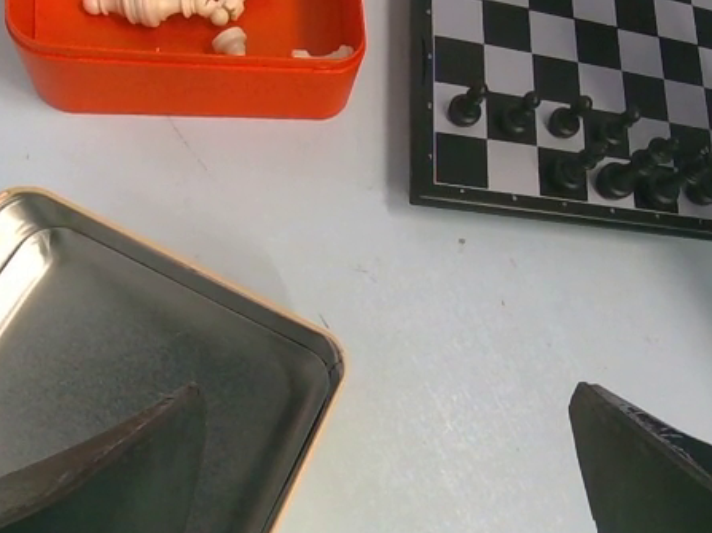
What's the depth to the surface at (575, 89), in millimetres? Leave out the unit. 427
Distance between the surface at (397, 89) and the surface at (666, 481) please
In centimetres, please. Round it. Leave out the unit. 36
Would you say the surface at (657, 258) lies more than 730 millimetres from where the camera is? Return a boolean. False
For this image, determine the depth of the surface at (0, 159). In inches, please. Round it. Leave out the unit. 14
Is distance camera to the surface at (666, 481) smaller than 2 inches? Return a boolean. False
